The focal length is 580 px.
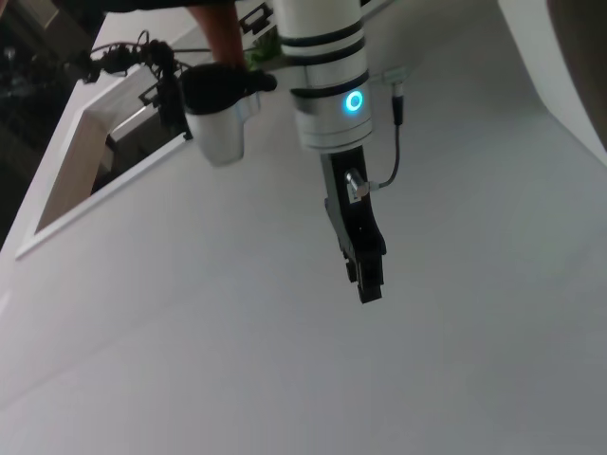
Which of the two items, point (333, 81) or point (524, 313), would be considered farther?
point (524, 313)

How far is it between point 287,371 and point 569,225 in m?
0.36

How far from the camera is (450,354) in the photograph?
590 mm

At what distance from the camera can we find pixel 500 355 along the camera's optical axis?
1.842 feet

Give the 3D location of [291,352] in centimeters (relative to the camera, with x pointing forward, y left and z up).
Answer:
(71.7, 0.7, -15.2)

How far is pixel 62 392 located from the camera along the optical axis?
95.7 centimetres

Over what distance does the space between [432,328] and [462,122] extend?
0.32 metres

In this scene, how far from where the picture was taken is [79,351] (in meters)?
1.00

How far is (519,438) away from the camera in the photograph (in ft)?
1.67

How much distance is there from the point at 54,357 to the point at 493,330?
785 millimetres

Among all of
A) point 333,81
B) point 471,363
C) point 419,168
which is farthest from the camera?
point 419,168

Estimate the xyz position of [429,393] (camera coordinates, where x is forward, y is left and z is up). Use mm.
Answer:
(579, -131, -163)

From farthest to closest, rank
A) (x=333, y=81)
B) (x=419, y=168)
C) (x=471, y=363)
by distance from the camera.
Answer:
(x=419, y=168) > (x=471, y=363) > (x=333, y=81)

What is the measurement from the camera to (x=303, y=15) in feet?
1.25

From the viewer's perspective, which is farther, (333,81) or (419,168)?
(419,168)

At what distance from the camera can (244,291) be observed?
2.760ft

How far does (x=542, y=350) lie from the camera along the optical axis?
0.54 meters

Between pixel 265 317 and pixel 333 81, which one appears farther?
pixel 265 317

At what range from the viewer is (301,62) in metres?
0.40

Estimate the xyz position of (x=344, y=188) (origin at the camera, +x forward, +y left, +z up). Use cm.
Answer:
(44.1, -3.6, 3.2)

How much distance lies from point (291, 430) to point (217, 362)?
0.18 meters

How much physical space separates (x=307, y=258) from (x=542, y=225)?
1.014 ft

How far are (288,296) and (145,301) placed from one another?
315 mm
